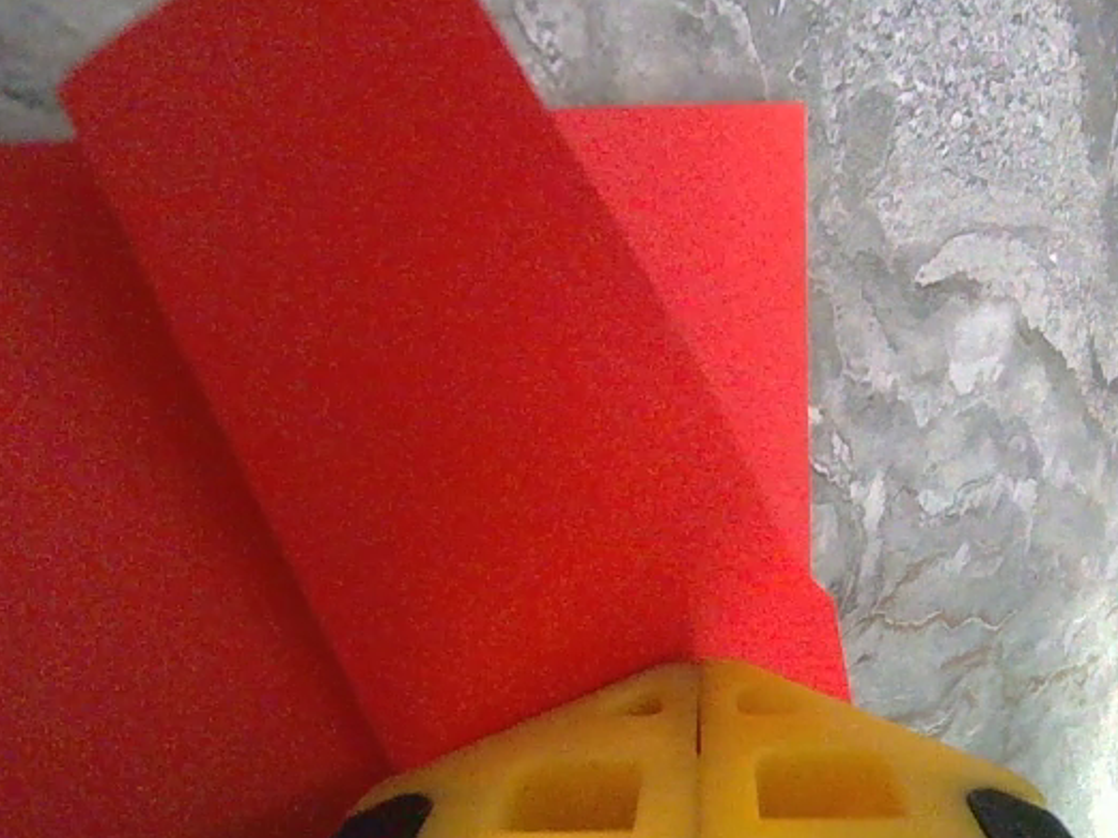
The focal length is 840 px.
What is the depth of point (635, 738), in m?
0.072
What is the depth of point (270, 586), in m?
0.061
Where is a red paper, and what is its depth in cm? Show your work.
Location: (479, 428)
Edge pixels: (244, 469), (641, 267)
Span in pixels = √((641 − 244)² + (469 − 267)²) = 445 px
Real span ≈ 3.4 cm
Distance from the camera = focal length × real span / span in pixels = 840 × 3.4 / 445 = 6.4 cm
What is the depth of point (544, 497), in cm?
7.2
